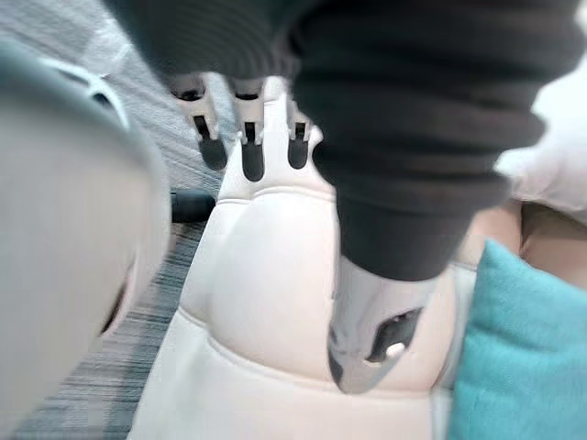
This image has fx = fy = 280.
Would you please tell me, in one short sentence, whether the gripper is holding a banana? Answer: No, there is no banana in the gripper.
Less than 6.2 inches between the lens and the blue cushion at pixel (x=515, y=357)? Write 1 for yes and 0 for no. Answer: 0
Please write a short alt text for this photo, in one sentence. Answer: A robot's gripper with grey-tipped fingers and a ribbed black sleeve hangs over a padded white surface.
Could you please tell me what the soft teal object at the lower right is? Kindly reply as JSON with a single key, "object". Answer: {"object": "cushion"}
